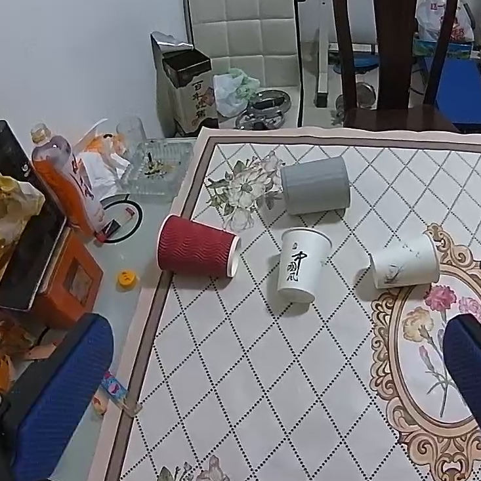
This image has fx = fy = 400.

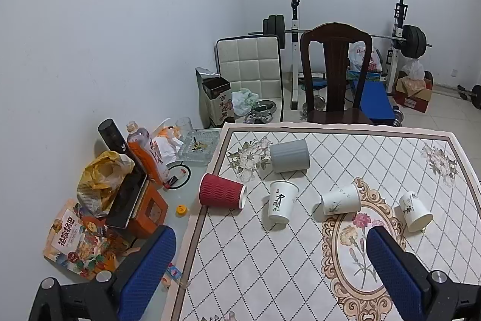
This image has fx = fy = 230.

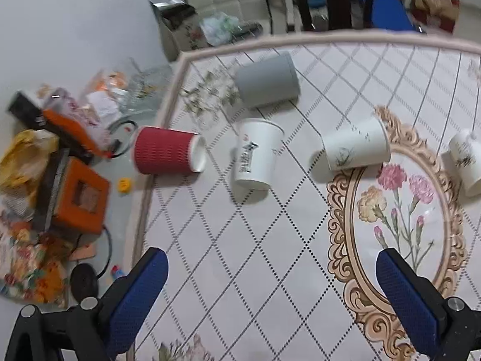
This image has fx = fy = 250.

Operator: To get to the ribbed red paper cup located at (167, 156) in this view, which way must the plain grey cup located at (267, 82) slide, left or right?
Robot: left
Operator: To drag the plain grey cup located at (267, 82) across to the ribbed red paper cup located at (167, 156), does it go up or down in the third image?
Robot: down
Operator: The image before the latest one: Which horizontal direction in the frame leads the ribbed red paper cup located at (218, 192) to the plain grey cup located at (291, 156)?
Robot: right
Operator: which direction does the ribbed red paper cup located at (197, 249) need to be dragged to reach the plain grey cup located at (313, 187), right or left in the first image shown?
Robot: right
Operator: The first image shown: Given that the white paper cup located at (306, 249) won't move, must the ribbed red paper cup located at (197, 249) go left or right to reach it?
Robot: right
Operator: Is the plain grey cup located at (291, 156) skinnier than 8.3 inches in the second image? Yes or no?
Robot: yes
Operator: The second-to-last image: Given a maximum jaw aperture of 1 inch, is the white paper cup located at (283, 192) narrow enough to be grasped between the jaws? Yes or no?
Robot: no
